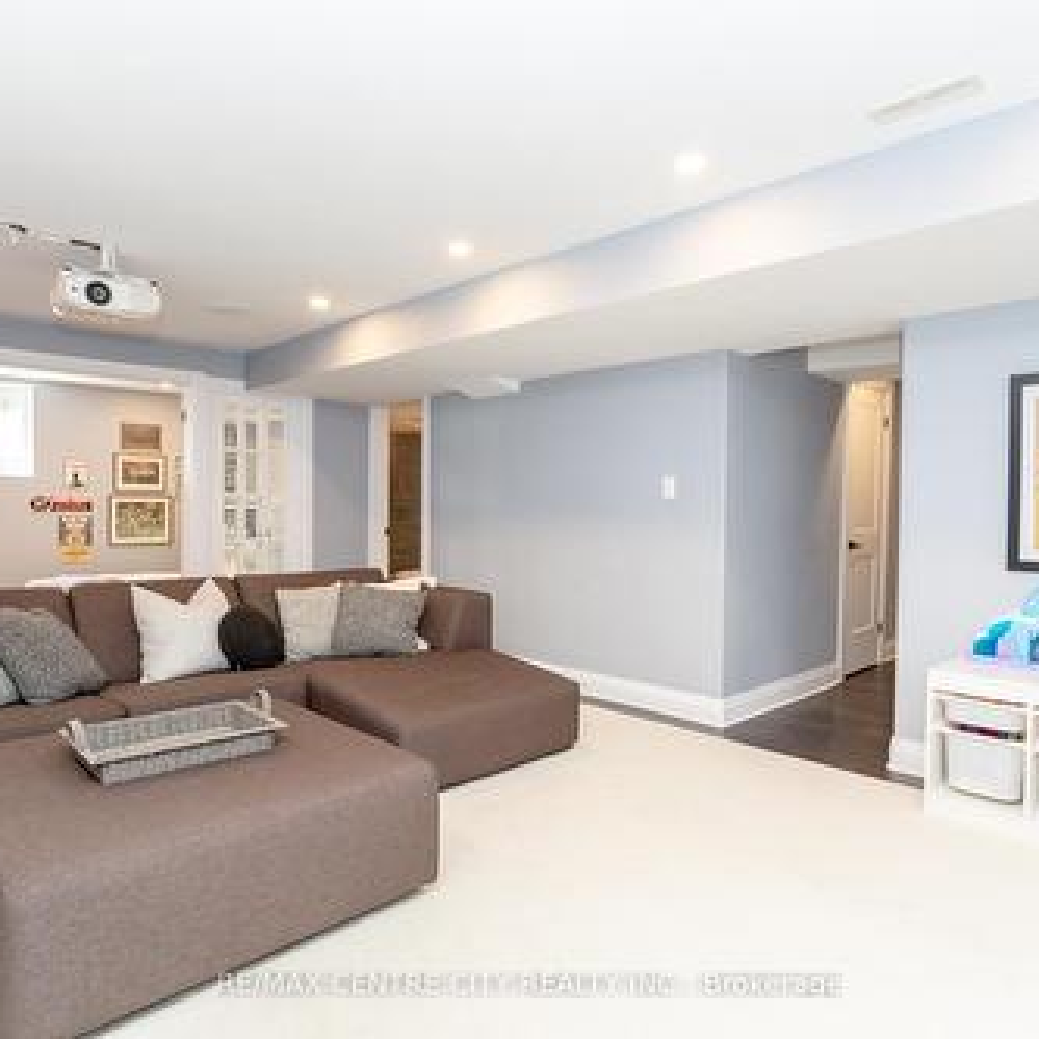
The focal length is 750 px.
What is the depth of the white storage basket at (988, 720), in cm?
286.1
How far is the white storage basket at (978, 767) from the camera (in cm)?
285.4
